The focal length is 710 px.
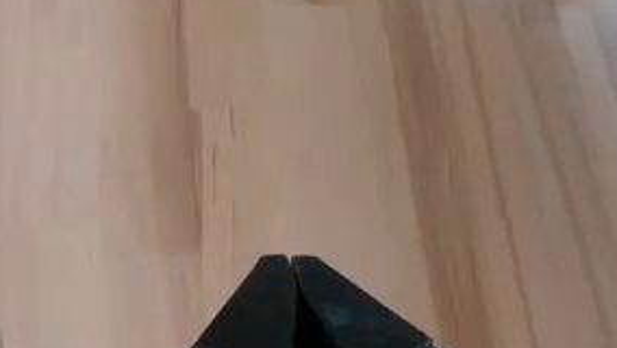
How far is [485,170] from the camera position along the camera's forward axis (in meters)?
0.39

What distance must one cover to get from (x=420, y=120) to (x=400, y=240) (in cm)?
6.9

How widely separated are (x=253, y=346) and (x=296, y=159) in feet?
0.92

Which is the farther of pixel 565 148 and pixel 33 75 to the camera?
pixel 565 148

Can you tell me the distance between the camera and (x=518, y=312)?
14.27 inches

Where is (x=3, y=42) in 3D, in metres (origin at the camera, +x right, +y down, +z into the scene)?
(-0.149, -0.064, 0.330)

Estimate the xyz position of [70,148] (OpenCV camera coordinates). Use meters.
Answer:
(-0.111, -0.012, 0.321)

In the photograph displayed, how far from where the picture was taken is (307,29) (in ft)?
1.27

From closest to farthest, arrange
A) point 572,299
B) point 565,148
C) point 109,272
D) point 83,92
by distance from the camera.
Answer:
point 109,272 < point 83,92 < point 572,299 < point 565,148

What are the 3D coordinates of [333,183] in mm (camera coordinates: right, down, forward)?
(11, 5, 357)

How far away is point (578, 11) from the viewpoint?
1.484 ft

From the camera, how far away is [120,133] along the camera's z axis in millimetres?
332

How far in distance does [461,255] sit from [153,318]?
0.16 m

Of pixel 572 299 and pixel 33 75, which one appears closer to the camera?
pixel 33 75

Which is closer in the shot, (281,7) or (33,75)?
(33,75)

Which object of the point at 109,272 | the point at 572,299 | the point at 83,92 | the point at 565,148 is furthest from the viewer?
the point at 565,148

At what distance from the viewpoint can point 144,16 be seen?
359 mm

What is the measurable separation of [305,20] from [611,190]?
19.2 centimetres

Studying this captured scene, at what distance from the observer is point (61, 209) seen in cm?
31.0

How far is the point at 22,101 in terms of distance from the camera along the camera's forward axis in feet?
1.06

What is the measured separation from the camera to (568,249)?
38.5 centimetres

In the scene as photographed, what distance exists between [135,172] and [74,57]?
0.07 metres

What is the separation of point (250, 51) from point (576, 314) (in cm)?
21.2
